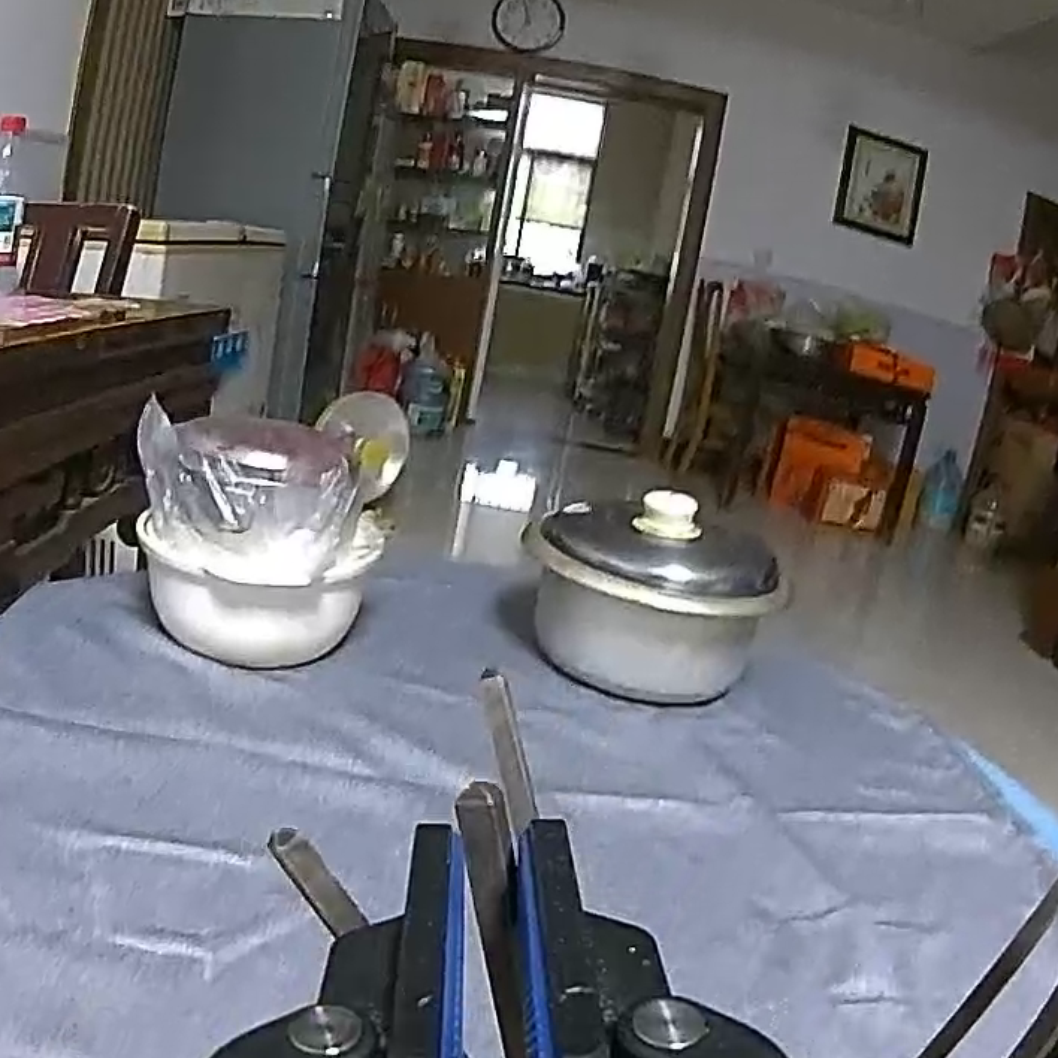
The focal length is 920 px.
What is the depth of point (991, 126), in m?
3.98
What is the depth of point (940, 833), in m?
0.57
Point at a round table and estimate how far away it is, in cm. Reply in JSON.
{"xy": [29, 785], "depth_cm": 45.9}
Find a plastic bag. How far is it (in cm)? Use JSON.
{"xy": [256, 561], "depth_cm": 59.2}
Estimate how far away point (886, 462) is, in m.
4.21
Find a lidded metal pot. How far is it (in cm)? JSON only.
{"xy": [652, 605], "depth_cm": 63.8}
